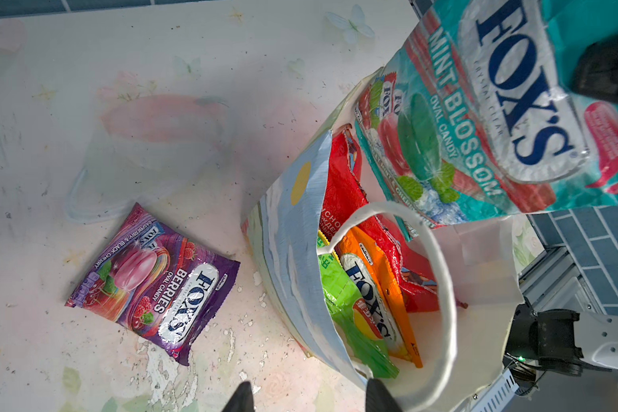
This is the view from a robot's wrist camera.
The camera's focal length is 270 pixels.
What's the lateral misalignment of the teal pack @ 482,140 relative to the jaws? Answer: right 100 millimeters
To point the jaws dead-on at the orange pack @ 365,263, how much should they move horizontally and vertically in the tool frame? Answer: right 58 millimeters / down 52 millimeters
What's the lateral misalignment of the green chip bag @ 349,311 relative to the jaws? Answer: right 40 millimeters
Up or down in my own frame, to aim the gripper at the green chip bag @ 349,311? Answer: down
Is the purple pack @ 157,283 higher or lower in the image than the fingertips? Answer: higher
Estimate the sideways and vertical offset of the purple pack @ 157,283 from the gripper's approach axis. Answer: left 182 millimeters / down 108 millimeters
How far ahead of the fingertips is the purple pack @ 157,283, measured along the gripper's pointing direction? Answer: 213 millimeters
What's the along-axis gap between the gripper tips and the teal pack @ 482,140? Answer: 96 millimeters
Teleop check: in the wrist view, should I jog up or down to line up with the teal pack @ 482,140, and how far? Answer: up 65 millimeters
